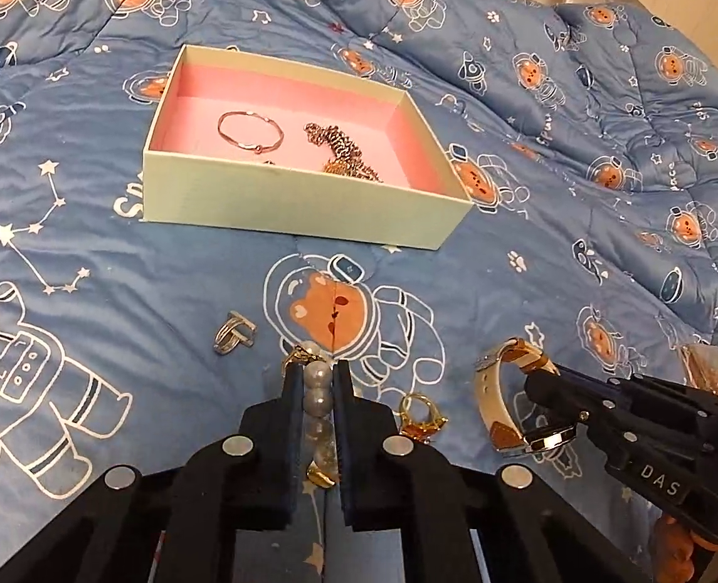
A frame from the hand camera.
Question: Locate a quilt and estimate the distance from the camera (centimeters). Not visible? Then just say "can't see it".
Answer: (70, 240), 16 cm

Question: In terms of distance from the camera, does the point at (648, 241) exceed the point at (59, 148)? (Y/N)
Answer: Y

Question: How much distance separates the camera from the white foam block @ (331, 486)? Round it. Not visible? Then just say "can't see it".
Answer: can't see it

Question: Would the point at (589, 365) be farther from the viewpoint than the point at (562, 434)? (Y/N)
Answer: Y

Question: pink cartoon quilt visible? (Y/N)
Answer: N

